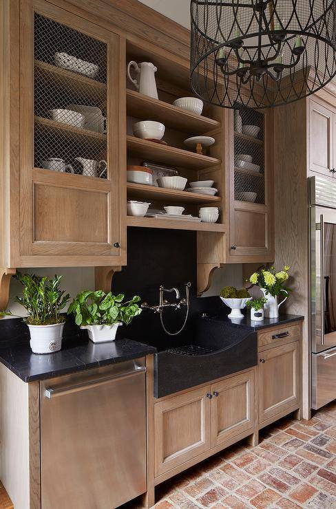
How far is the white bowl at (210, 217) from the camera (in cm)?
245.3
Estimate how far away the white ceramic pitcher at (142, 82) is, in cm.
214.8
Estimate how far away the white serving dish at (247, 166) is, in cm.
270.7
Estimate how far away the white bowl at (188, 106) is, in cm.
235.9
